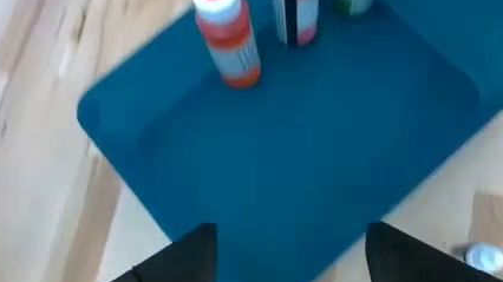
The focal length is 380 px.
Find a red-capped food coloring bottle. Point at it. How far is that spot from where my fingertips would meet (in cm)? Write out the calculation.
Where the fingertips would meet: at (295, 241), depth ≈ 11.0 cm
Red-capped food coloring bottle: at (222, 7), depth ≈ 21.9 cm
Forward = object depth - fingertip depth = 21.9 - 11.0 = 10.9 cm
Right of the fingertips ≈ -3.2 cm
Down from the fingertips ≈ -11.5 cm
Straight-line distance = √(forward² + right² + down²) = √(10.9² + (-3.2)² + (-11.5)²) = 16.2 cm
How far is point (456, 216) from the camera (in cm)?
27.6
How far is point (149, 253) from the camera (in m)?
0.291
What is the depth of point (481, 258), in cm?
23.2
